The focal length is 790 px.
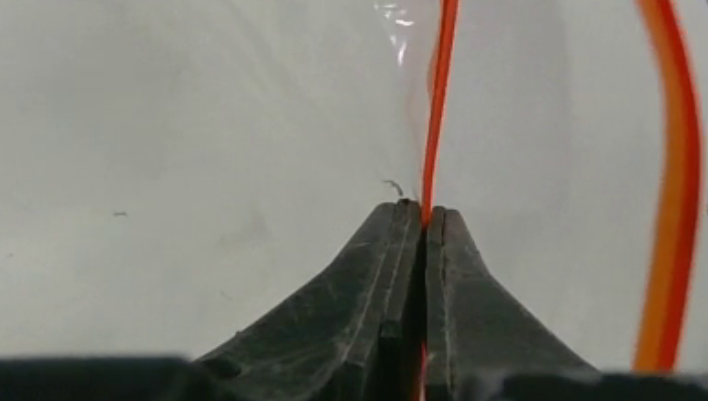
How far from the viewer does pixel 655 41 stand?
25.34 inches

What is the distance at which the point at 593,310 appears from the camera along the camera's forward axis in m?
0.539

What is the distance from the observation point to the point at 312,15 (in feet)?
1.456

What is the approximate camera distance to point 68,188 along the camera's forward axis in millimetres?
358

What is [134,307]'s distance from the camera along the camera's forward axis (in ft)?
1.207

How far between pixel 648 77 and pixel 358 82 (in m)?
0.296

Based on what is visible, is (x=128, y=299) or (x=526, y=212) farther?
(x=526, y=212)

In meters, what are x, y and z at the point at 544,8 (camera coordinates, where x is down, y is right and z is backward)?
(-0.142, 0.141, -0.564)

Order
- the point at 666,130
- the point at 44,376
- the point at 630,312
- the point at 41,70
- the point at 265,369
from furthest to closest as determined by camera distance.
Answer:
the point at 666,130 → the point at 630,312 → the point at 41,70 → the point at 265,369 → the point at 44,376

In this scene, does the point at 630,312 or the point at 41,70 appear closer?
the point at 41,70

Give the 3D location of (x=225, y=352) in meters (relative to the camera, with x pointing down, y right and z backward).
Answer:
(0.015, -0.013, -0.085)

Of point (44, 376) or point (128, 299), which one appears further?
point (128, 299)

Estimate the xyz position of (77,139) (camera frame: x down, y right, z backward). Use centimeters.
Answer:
(-2.8, -12.0, -36.3)

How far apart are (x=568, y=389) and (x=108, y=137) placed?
1.179 ft

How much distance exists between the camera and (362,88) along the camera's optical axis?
1.495ft

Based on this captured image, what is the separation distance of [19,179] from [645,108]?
46.4 cm

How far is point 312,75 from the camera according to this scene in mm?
438

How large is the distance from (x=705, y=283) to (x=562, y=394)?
664 millimetres

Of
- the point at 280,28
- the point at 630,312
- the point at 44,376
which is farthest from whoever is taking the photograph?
the point at 630,312

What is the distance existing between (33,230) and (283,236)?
118 mm

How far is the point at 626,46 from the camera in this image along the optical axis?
616 mm

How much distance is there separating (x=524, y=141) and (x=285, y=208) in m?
0.193

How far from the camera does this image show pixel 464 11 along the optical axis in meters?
0.516
